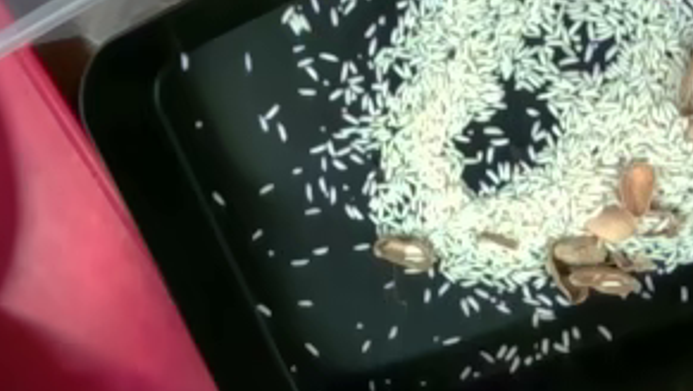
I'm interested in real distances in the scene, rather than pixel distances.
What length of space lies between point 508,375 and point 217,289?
121 mm

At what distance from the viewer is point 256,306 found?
318mm

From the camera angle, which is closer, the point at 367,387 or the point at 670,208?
the point at 670,208

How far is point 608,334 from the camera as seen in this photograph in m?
0.294

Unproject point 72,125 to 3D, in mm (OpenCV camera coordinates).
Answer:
(-107, -27, 305)

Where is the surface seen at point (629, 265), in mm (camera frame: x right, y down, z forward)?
(106, 26, 285)

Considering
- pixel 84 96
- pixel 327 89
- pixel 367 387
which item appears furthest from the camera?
pixel 367 387

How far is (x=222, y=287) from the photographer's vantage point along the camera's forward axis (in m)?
0.309

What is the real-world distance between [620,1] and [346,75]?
99 mm

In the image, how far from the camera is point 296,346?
320 mm

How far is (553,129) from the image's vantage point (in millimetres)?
280

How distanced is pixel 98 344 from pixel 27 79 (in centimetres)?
11.6

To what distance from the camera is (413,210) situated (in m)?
0.296

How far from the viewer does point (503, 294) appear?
0.975 ft

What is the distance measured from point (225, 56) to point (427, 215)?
0.098m

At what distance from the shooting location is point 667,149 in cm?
27.3

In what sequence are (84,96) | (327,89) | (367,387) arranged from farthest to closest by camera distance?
(367,387)
(327,89)
(84,96)

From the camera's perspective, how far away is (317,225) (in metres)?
0.305

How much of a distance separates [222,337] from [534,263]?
12.4cm

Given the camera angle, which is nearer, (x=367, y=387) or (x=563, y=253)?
(x=563, y=253)

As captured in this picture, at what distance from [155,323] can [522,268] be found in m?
0.156

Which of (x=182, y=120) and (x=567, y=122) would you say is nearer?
(x=567, y=122)

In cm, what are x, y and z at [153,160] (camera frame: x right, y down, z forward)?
(-7.4, -1.3, 29.9)
